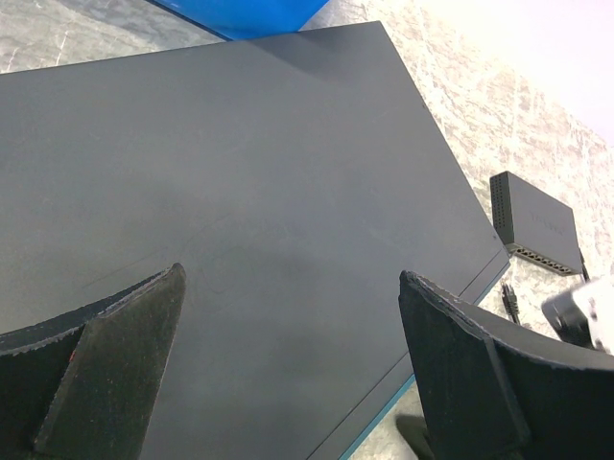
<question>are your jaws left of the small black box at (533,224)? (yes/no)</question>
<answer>yes</answer>
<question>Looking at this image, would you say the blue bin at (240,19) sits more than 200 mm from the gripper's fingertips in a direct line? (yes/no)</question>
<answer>yes</answer>
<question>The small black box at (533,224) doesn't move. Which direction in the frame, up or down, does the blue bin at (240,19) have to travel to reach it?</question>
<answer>down</answer>
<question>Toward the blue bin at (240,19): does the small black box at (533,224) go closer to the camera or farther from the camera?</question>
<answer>closer</answer>
